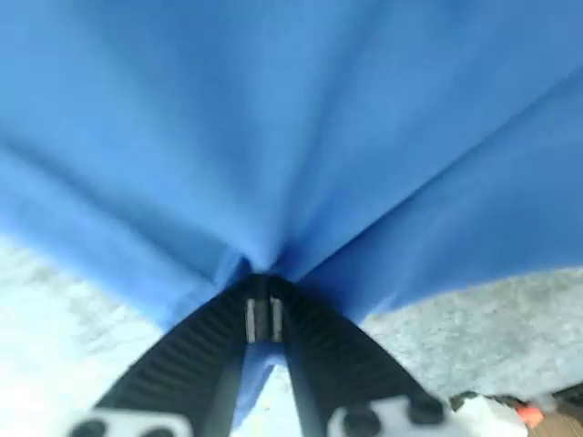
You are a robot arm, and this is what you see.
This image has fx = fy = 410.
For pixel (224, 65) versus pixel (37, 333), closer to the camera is pixel (224, 65).
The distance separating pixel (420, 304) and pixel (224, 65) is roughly 116 mm.
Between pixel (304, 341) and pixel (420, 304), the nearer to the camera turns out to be pixel (304, 341).
